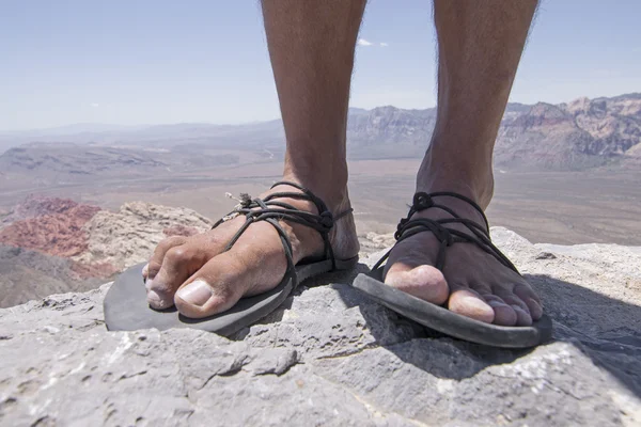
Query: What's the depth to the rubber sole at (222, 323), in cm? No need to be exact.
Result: 53 cm
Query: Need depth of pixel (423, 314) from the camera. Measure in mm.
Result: 492 mm
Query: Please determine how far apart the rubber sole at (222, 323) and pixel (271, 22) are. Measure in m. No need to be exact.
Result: 0.37 m
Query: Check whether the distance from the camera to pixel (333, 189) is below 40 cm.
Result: no
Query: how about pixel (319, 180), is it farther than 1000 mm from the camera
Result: no
